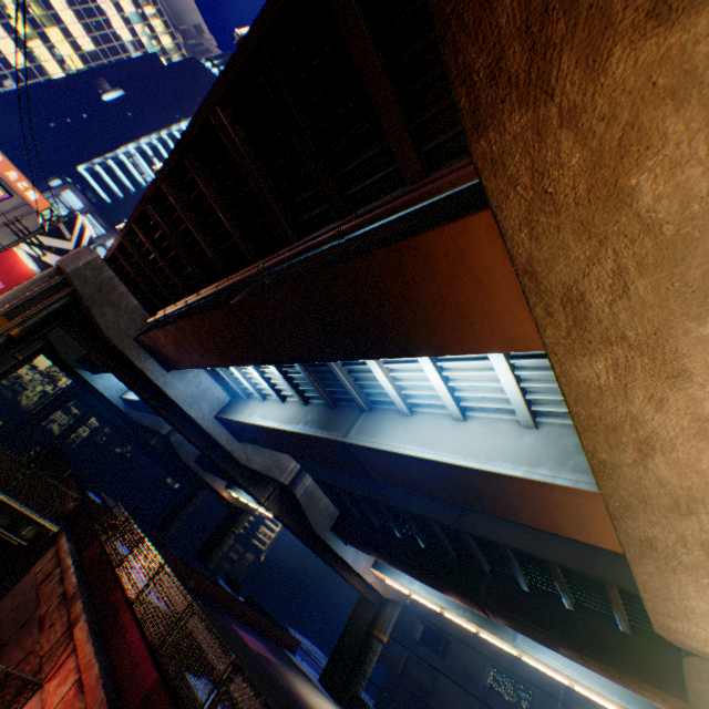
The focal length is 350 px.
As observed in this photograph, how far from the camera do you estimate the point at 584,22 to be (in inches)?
82.9

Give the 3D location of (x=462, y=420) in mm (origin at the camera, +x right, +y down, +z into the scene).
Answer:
(2783, 1698, 9133)

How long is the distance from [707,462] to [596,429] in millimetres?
966

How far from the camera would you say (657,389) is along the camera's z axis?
337 centimetres

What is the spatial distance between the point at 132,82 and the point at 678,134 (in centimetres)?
7284

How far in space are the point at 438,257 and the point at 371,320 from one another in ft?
6.41

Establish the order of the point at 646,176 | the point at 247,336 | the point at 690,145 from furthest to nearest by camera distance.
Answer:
the point at 247,336, the point at 646,176, the point at 690,145

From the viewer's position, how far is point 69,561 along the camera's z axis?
44.2 feet

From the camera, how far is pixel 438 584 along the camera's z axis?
18.0 metres

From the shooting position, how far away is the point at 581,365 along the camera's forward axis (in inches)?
143

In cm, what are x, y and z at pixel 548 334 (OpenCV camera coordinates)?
(197, -21, 359)

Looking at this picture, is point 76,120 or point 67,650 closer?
point 67,650

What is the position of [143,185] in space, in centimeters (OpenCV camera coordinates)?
(-3157, -2527, 5303)

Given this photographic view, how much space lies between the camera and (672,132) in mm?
2158

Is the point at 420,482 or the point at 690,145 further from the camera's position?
the point at 420,482

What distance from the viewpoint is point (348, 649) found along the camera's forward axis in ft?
87.6

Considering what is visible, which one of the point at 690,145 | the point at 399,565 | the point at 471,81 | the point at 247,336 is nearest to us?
the point at 690,145

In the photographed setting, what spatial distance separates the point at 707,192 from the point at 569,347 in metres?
1.62

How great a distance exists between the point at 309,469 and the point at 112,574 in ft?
42.8

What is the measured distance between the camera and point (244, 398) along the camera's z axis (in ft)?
59.8

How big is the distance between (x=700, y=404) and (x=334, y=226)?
5.75 m

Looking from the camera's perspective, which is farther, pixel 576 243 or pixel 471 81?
pixel 576 243

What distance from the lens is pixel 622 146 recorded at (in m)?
2.33
